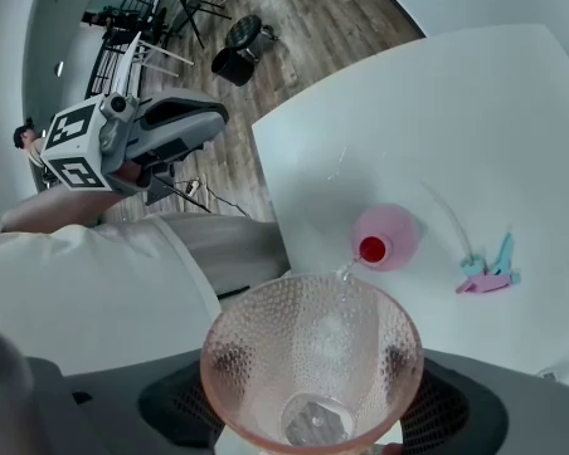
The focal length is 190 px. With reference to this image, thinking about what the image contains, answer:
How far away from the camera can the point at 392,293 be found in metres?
0.26

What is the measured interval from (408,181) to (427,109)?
4.40 inches

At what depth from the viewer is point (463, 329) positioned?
0.607ft

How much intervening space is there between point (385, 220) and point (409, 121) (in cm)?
18.8

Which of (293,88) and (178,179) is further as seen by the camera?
(178,179)

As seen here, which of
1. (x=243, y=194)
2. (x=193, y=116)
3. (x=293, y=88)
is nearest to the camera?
(x=193, y=116)

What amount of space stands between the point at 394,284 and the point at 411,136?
22.3 cm

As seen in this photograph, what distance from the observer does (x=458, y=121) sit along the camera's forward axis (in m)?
0.19

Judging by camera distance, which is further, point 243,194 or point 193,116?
point 243,194

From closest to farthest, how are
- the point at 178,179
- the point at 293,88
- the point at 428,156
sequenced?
the point at 428,156 < the point at 293,88 < the point at 178,179

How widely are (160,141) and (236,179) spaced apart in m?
1.45

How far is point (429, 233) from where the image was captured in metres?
0.22

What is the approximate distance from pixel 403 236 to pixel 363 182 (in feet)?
0.48

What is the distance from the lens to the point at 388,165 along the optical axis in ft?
0.82

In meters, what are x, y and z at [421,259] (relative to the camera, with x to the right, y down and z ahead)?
(0.194, 0.042, 0.228)

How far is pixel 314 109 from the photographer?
31.1 centimetres

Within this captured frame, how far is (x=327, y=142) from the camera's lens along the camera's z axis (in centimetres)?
30.2

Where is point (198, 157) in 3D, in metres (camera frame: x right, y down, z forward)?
(-0.859, -0.702, 1.846)

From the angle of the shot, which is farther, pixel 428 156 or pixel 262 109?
pixel 262 109

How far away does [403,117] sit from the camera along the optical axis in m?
0.23

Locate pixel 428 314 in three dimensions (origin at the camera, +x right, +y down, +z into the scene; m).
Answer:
(0.217, 0.129, 0.220)

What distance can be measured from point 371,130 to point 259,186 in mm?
1211

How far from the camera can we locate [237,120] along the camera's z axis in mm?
1523
